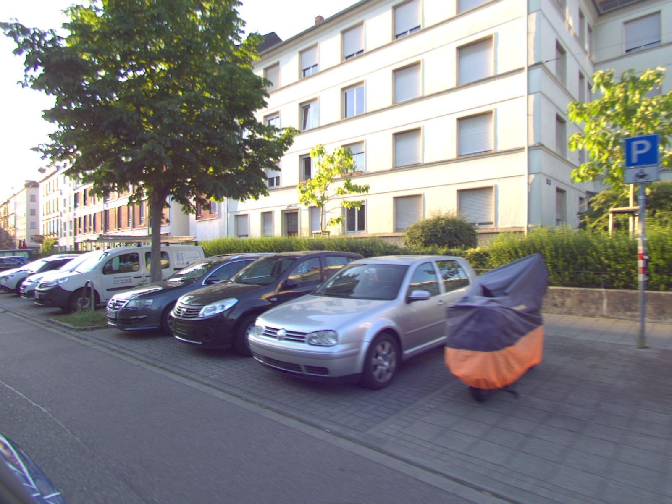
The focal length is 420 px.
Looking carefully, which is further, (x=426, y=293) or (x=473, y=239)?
(x=473, y=239)

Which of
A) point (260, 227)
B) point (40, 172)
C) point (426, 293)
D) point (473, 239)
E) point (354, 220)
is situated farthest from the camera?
point (40, 172)

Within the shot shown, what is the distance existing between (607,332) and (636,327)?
0.86 metres

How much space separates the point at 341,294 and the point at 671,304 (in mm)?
6294

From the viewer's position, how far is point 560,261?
347 inches

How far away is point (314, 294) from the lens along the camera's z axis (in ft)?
19.8

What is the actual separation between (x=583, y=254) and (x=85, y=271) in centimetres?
1251

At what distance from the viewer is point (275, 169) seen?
1199 cm

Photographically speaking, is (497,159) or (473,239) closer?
(473,239)

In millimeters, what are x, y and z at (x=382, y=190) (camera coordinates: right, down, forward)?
(2320, -2948, 20597)

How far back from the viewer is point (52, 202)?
240 feet

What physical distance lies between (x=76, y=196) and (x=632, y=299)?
229 ft

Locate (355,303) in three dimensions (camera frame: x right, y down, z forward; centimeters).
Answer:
(23, 59, 502)

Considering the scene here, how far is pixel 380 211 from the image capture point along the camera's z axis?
68.0 ft

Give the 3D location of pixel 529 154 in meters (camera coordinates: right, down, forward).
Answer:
(7.40, -3.61, 15.75)

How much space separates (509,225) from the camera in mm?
16310

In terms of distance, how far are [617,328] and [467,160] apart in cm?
1139

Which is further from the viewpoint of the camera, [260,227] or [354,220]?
[260,227]

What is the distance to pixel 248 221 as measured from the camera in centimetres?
2827

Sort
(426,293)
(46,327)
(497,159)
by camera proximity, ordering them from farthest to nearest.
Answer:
(497,159), (46,327), (426,293)

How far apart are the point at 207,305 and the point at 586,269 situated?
7.43 meters

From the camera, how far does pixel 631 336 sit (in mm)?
6526

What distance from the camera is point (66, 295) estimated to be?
1114cm
